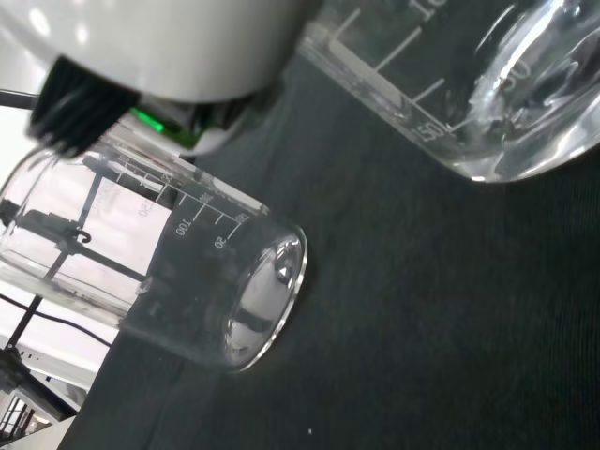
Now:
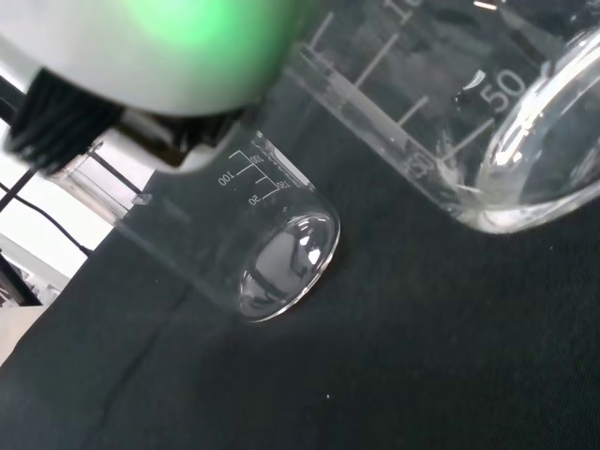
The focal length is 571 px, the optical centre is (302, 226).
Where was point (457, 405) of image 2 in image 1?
[434, 399]
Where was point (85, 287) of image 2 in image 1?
[105, 384]
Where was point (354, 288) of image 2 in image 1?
[325, 302]
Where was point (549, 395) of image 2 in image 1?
[527, 356]
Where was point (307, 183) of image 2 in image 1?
[260, 207]
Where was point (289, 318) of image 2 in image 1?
[269, 356]
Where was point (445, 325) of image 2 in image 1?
[412, 312]
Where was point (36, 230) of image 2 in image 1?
[85, 345]
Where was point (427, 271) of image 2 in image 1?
[388, 260]
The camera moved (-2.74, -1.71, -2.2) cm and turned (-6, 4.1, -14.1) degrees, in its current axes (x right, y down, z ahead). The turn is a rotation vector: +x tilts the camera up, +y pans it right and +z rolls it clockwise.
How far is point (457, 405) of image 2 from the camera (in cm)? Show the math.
Same point in image 1: (434, 399)
Lens distortion: small
Without the rotation = (434, 399) rotated by (6, -4.1, 14.1) degrees = (352, 355)
Disparity in x = 352 − 457 = -105 px
Pixels from centre = 352 − 302 = 50 px
Depth = (focal length × move right − pixels from centre × move ahead) ÷ disparity = (571 × (-2.74) − 50 × (-2.2)) ÷ (-105) = (-1564.54 − (-110)) ÷ (-105) = -1454.54 ÷ (-105) = 13.9 cm
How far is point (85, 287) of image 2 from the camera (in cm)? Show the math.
Same point in image 1: (105, 384)
Lens distortion: small
Without the rotation = (105, 384) rotated by (6, -4.1, 14.1) degrees = (37, 268)
Disparity in x = 37 − 85 = -48 px
Pixels from centre = 37 − 302 = -265 px
Depth = (focal length × move right − pixels from centre × move ahead) ÷ disparity = (571 × (-2.74) − (-265) × (-2.2)) ÷ (-48) = (-1564.54 − 583) ÷ (-48) = -2147.54 ÷ (-48) = 44.7 cm
